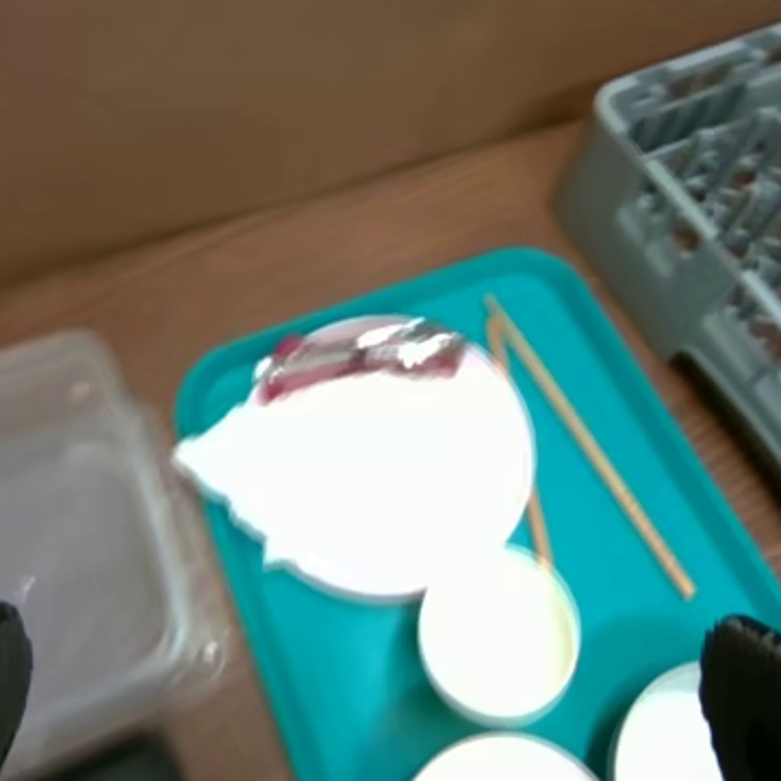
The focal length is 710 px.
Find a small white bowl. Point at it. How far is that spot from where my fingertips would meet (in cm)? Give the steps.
Where the fingertips would meet: at (361, 642), depth ≈ 9.5 cm
Small white bowl: at (500, 610), depth ≈ 34.8 cm
Ahead = object depth - fingertip depth = 34.8 - 9.5 = 25.3 cm
Right of the fingertips ≈ 6.6 cm
Down from the fingertips ≈ 7.4 cm
Total distance = √(ahead² + right² + down²) = √(25.3² + 6.6² + 7.4²) = 27.2 cm
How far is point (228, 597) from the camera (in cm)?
42.1
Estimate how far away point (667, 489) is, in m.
0.46
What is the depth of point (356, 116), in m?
0.50
